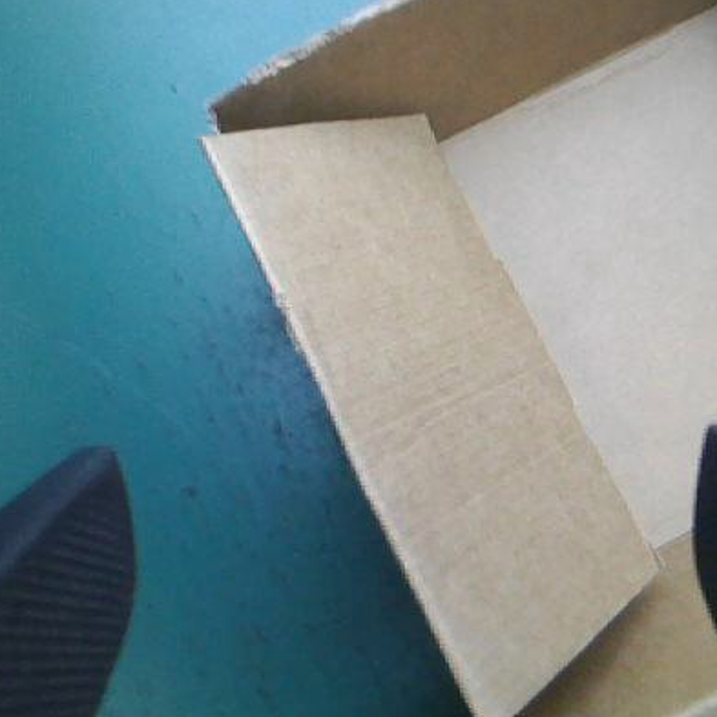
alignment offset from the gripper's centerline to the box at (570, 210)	7 centimetres right, then 4 centimetres down
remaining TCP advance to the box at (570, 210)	25 centimetres
